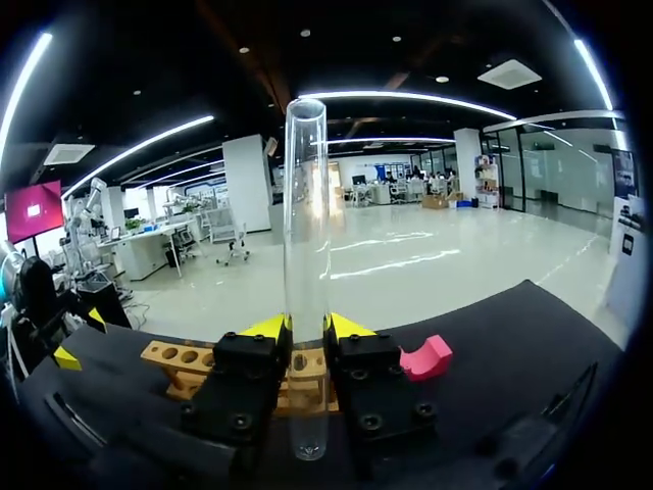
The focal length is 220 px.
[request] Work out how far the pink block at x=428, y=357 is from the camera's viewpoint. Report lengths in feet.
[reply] 0.7 feet
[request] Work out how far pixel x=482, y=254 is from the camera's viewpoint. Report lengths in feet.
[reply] 7.5 feet
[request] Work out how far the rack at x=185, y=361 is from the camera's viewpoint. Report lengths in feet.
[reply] 0.6 feet
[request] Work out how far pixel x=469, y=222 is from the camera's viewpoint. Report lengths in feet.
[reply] 12.1 feet
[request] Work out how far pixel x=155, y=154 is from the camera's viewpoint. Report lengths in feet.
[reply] 13.7 feet
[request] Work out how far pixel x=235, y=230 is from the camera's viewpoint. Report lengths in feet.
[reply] 10.3 feet
